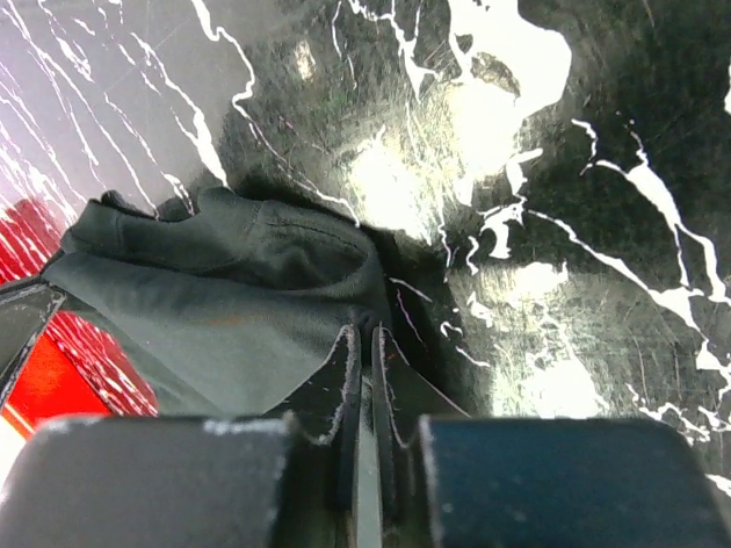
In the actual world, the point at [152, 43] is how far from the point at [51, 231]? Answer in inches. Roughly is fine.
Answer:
10 inches
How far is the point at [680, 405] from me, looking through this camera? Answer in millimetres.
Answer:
131 millimetres
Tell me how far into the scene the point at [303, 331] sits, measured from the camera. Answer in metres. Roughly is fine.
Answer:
0.17 metres
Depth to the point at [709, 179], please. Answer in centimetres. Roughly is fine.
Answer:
10 centimetres
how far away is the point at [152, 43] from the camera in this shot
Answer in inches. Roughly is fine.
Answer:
7 inches
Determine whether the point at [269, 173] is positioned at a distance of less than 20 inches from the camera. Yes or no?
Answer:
yes
